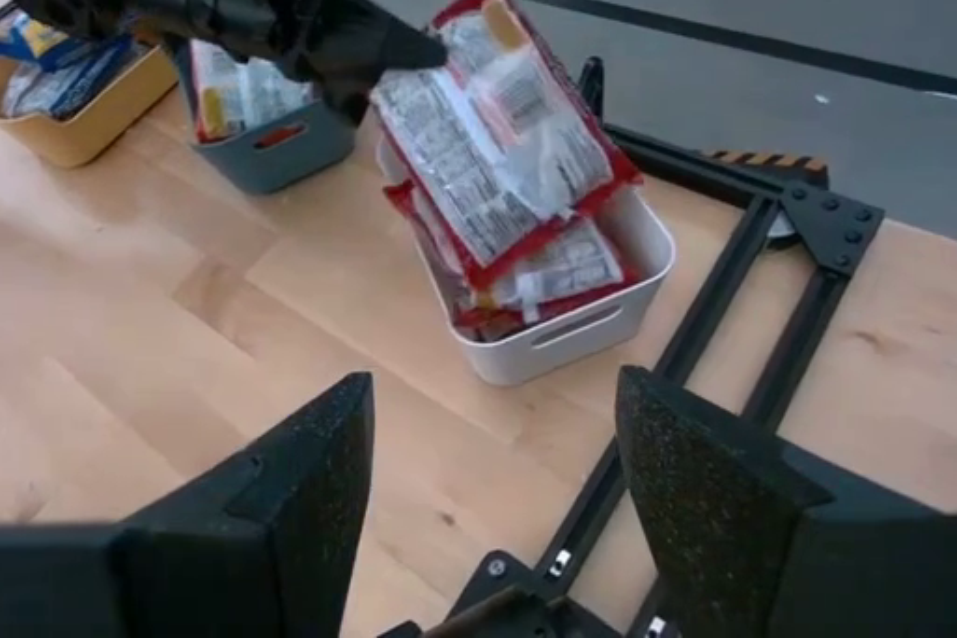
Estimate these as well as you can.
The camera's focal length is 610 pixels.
left/right distance from the fingertips to the dark red-and-white Maruchan packet seen at (504, 150)
Answer:
right: 0.027 m
How far is the white bin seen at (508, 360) from my fingertips?
Answer:
approx. 0.270 m
Determine the vertical component, in the gripper camera image, of the dark red-and-white Maruchan packet seen at (504, 150)'s offset from the gripper's pointing line.
Answer:
up: 0.016 m
